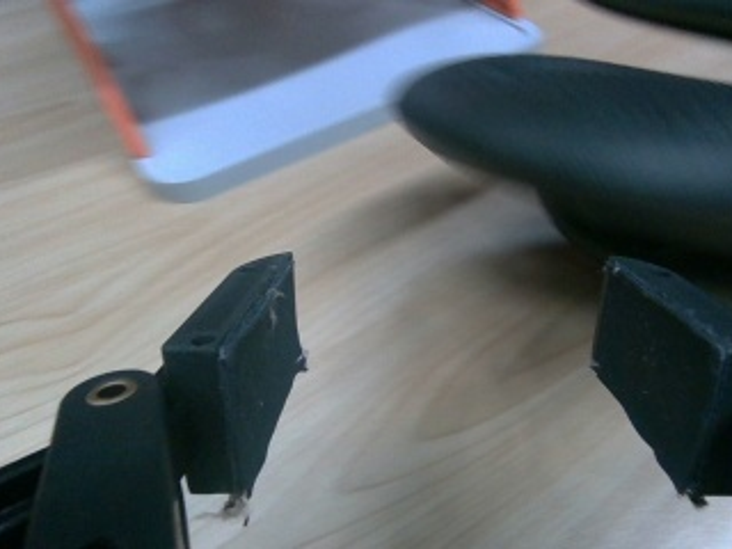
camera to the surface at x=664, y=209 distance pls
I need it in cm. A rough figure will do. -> around 13 cm
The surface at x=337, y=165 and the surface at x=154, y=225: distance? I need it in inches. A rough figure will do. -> around 3 in
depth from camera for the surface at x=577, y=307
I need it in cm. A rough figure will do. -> around 18 cm
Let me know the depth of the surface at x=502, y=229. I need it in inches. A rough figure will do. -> around 8 in
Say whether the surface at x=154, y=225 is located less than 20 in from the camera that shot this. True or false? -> true
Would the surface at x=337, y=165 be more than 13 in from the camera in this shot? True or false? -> false
